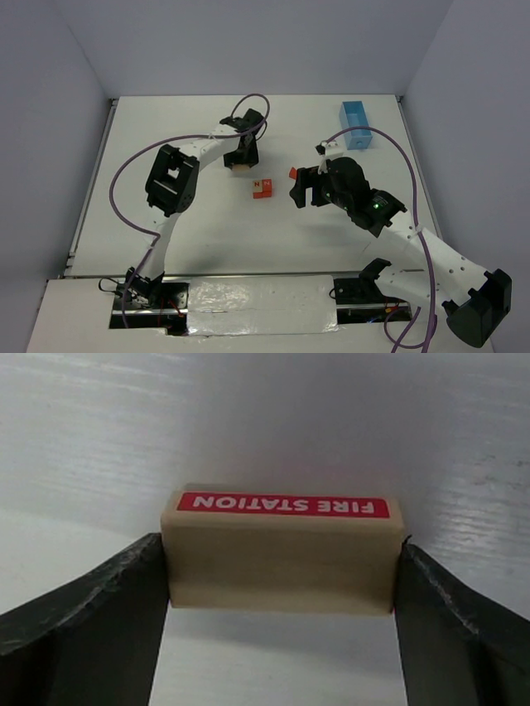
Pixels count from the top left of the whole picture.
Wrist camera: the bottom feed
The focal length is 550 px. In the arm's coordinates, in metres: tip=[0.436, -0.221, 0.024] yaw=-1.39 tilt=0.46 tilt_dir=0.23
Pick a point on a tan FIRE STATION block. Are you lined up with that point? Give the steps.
Tan FIRE STATION block: at (279, 553)
Spot straight below the gripper: (282, 552)
Gap right in the picture ≈ 0.000 m
Gap up in the picture ≈ 0.008 m
Picture right, in the arm's axes = (cos(yaw), sin(yaw)) = (cos(-1.39), sin(-1.39)) = (0.180, -0.984)
Picture up, in the arm's axes = (-sin(yaw), cos(yaw)) = (0.984, 0.180)
Move = gap right * picture right + gap up * picture up = 0.000 * (0.180, -0.984) + 0.008 * (0.984, 0.180) = (0.008, 0.001) m
Goal = tip + move = (0.436, -0.221) + (0.008, 0.001) = (0.444, -0.220) m
Distance to move = sqrt(0.008^2 + 0.001^2) = 0.008 m
Lined up (within 0.02 m)? 0.008 < 0.02, so yes
